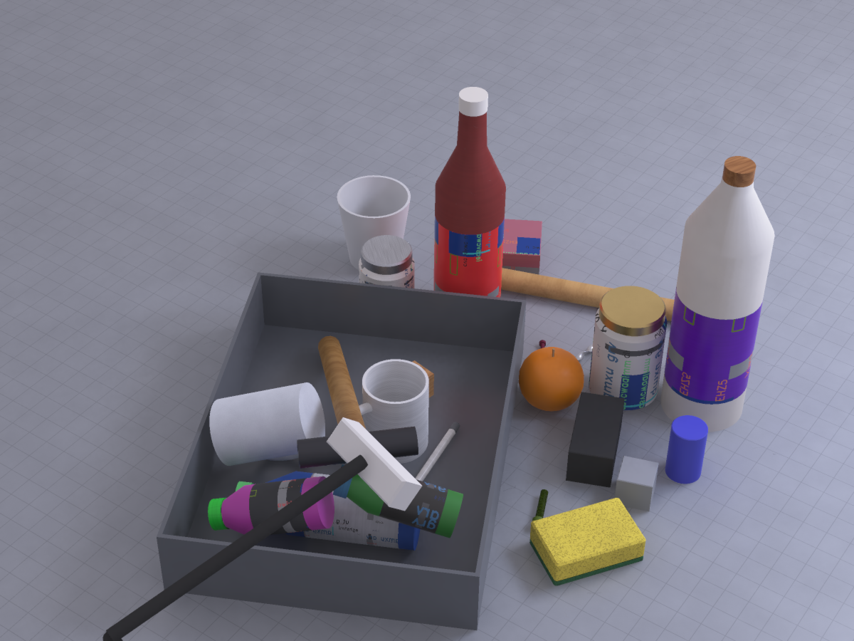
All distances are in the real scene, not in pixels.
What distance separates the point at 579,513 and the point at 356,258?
0.481 m

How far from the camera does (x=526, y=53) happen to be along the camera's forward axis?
90.18 inches

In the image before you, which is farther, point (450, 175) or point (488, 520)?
point (450, 175)

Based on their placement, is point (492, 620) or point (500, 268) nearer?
point (492, 620)

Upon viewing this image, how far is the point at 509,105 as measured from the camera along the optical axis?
218.2cm

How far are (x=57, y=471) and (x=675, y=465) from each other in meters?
0.632

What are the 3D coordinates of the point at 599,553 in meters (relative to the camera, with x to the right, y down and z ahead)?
(0.164, 0.221, 1.518)

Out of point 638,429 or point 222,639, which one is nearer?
point 222,639

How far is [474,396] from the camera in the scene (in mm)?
1726

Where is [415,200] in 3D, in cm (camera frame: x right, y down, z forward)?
(-1.4, -15.1, 200.9)

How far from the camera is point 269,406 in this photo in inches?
61.39

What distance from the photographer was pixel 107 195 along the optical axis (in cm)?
201.1

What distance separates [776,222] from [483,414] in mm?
515

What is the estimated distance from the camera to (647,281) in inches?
74.28

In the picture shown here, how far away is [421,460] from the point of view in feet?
5.413

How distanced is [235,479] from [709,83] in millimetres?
978

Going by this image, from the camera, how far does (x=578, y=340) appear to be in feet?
5.915
